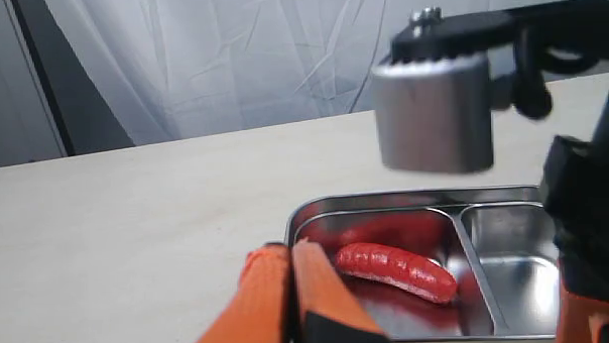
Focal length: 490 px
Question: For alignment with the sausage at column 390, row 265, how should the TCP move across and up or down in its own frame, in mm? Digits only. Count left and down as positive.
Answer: (-81, 149)

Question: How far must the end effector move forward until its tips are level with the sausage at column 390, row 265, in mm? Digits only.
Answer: 230

